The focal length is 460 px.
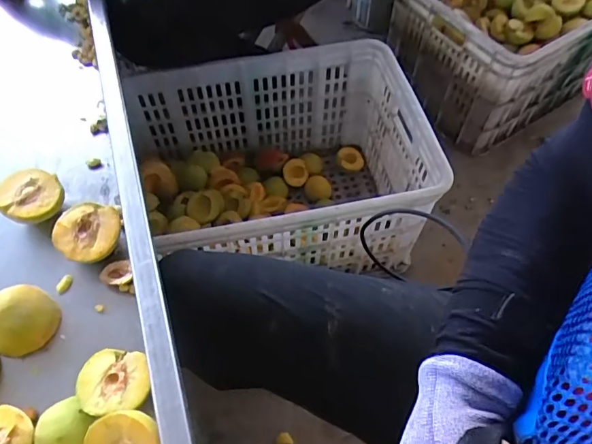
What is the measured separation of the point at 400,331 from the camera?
17.33 inches

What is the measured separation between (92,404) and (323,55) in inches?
27.68

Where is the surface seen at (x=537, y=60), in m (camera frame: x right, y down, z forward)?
(0.445, -0.296, 0.845)

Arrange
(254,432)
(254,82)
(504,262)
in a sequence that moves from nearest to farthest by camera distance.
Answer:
(504,262)
(254,432)
(254,82)

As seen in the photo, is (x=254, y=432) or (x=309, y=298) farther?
(x=254, y=432)

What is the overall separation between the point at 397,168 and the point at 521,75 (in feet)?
0.93

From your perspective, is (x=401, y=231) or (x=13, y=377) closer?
(x=13, y=377)

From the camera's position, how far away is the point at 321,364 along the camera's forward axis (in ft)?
1.44

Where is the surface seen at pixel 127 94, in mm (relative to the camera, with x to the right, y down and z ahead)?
(-308, -232, 839)

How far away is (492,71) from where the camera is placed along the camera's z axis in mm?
878

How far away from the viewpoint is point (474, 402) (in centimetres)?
28.3

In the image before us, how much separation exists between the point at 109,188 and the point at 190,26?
1.586 ft

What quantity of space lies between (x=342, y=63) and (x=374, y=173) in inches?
10.00

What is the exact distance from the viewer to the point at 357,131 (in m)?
1.04

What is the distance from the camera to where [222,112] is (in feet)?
3.04

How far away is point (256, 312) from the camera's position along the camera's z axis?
43.2 cm

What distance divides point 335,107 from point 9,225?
0.67 metres

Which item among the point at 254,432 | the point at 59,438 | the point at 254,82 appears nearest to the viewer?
the point at 59,438

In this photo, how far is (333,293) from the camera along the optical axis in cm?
44.7

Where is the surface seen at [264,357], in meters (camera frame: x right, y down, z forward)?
(-0.030, 0.130, 0.441)

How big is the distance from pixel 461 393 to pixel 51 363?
35.8 cm

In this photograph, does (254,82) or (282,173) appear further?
(282,173)

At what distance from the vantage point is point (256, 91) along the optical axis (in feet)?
2.94
